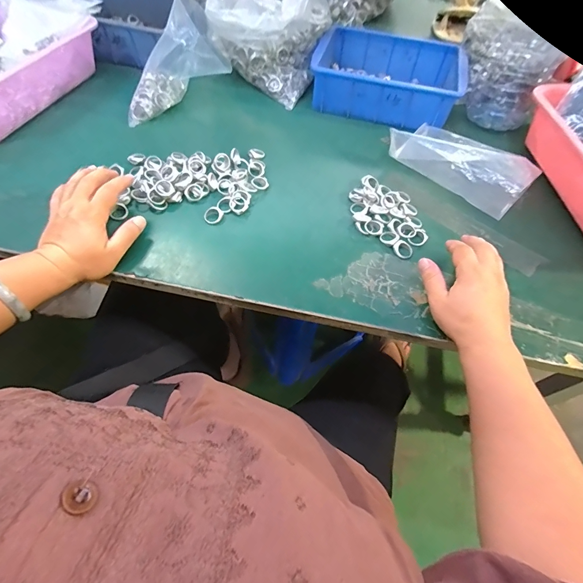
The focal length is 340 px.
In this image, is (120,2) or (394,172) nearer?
(394,172)

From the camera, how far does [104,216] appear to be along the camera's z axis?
370mm

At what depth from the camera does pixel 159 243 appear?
41.2cm

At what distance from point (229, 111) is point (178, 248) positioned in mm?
313

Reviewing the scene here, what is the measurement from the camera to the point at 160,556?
0.128 meters

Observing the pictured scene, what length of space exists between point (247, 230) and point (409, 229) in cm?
20.8

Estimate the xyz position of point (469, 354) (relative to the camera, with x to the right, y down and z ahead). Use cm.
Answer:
(16.9, 6.0, 32.0)

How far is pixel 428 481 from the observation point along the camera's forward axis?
0.903 m

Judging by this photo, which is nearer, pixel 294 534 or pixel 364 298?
pixel 294 534

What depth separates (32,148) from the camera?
0.500m

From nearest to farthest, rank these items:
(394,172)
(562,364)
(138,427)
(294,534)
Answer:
(294,534) → (138,427) → (562,364) → (394,172)

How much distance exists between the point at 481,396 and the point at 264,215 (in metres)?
0.317

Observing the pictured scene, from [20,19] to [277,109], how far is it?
46.4 centimetres

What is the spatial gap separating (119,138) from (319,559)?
59.2 centimetres

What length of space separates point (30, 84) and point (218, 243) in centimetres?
38.3

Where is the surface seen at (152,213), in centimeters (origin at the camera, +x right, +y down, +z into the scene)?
(-18.1, -10.1, 43.9)

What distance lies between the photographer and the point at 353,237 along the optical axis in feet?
1.427

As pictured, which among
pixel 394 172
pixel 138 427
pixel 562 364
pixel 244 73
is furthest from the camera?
pixel 244 73

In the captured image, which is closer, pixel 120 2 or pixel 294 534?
pixel 294 534

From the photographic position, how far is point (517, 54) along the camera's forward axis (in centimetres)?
56.4

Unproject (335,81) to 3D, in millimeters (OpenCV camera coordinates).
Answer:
(70, -334, 538)

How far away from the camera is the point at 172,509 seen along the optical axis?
0.470 feet

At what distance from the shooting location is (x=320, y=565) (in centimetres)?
13.7
